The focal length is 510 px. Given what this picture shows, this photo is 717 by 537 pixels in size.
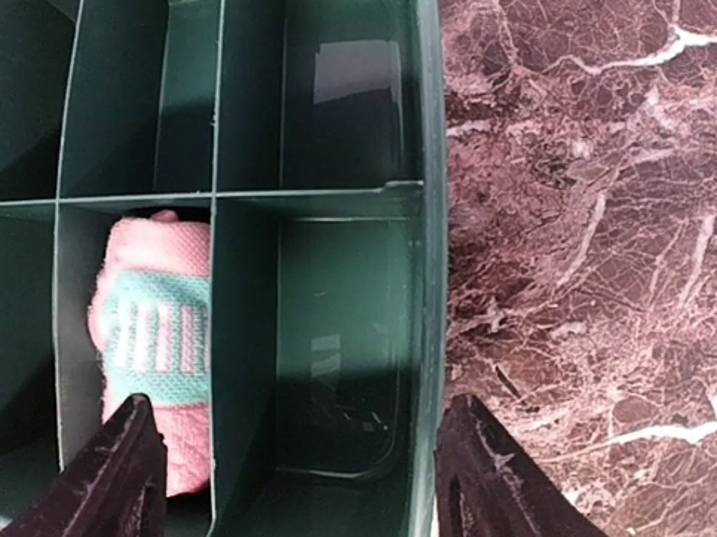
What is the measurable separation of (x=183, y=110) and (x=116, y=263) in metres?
0.089

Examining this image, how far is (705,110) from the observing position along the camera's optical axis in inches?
7.20

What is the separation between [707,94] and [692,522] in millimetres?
191

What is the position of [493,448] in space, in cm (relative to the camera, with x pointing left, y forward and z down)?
(-1.9, 6.5, 2.4)

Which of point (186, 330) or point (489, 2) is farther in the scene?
point (489, 2)

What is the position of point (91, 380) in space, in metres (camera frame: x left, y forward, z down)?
(0.094, 0.161, 0.041)

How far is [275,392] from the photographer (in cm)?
20.1

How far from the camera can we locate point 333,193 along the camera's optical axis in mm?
135

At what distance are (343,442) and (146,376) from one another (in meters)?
0.088

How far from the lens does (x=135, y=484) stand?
2.47 inches

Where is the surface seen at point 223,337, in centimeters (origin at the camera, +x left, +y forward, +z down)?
(4.0, 14.7, 2.1)

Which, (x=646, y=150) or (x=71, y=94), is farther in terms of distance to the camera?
(x=646, y=150)

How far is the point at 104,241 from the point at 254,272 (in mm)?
56

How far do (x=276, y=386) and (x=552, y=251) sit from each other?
0.124 m

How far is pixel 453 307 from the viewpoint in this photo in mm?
198

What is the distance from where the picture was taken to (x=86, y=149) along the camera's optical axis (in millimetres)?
160

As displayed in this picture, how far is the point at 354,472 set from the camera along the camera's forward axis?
0.199 m

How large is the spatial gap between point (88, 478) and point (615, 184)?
0.666ft

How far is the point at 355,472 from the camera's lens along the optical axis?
199mm

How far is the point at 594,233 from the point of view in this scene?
19.1cm
